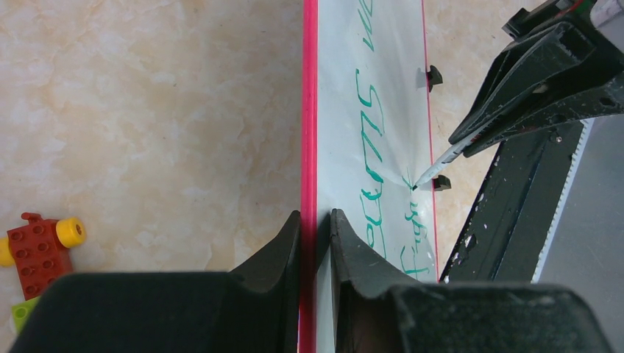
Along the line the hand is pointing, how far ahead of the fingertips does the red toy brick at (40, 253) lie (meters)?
0.044 m
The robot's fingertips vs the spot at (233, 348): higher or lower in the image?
higher
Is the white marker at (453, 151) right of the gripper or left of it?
right
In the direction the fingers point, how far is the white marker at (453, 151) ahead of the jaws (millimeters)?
107 mm
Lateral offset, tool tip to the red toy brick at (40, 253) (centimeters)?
left: 24.3 cm
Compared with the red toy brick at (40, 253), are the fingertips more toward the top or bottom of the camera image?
top
